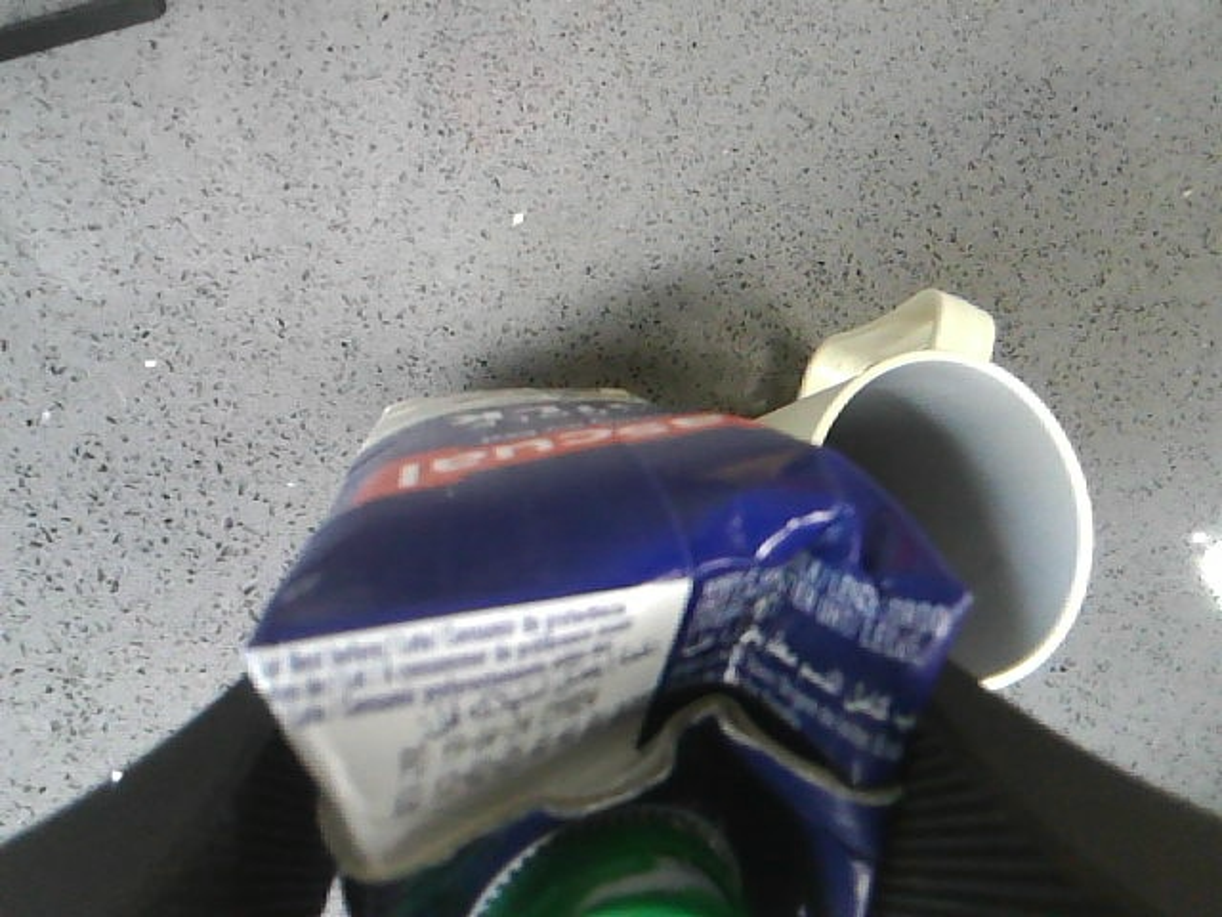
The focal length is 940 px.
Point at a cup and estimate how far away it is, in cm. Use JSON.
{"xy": [905, 392], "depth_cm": 26.1}
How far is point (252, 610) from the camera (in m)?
0.27
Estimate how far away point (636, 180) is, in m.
0.33
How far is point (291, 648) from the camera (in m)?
0.07
